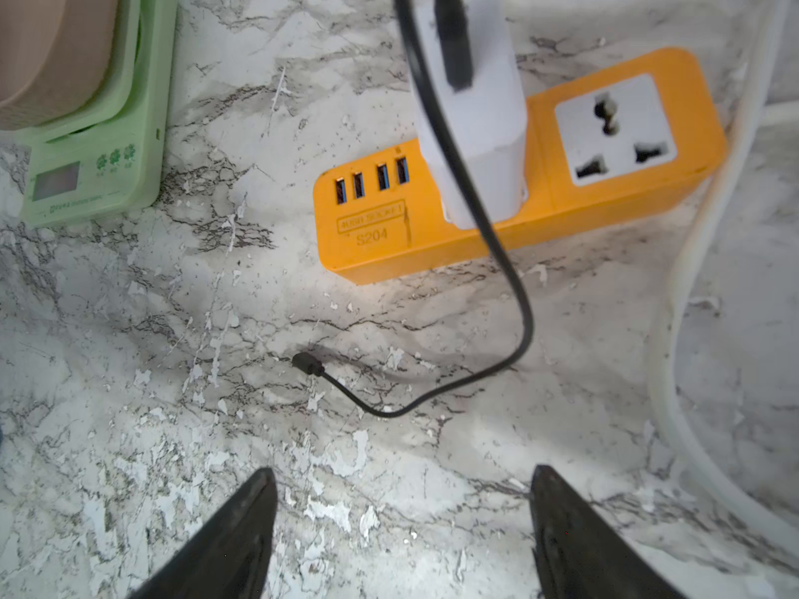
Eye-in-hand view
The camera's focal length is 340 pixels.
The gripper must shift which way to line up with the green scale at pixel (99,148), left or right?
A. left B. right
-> A
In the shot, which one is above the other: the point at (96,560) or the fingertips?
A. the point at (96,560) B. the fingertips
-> B
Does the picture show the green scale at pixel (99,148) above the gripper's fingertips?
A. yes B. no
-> A
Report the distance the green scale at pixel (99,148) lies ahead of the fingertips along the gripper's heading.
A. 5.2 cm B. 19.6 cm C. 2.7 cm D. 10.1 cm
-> B
